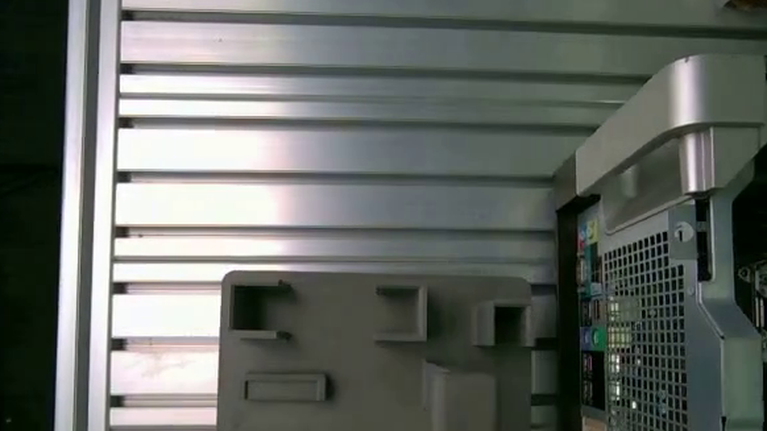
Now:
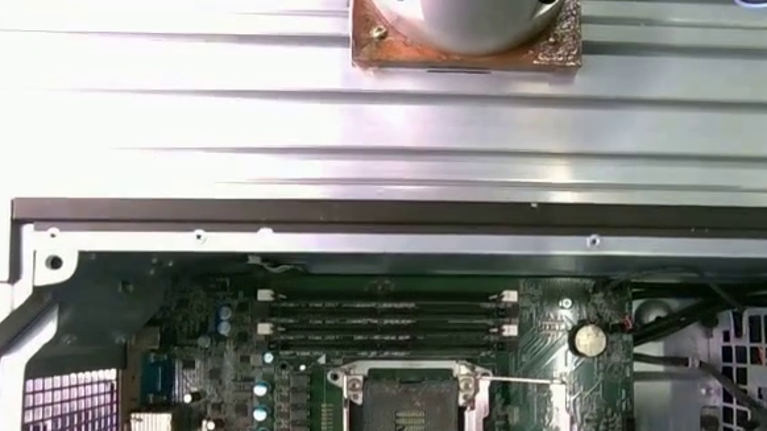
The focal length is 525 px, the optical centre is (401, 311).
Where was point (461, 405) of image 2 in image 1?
out of view
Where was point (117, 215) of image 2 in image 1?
out of view
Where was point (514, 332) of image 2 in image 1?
out of view
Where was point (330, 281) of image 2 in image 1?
hidden
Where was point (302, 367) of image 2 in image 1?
hidden
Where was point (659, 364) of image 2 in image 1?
out of view
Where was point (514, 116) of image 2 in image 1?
out of view
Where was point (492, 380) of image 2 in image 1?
out of view
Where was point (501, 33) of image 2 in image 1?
out of view
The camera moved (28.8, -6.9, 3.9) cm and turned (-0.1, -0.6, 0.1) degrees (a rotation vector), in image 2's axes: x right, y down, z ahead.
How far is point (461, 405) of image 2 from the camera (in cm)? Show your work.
In image 1: out of view, so can't triangulate
Estimated depth: about 32.7 cm
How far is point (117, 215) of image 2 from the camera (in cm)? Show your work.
In image 1: out of view, so can't triangulate
Estimated depth: about 17.8 cm
